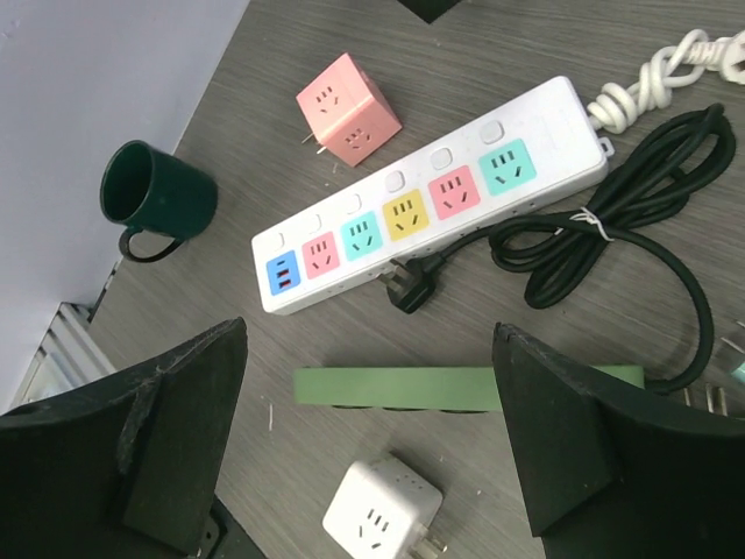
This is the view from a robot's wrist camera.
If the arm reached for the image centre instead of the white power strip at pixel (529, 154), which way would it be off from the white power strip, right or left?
Left.
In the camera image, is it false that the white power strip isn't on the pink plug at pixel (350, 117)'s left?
No.
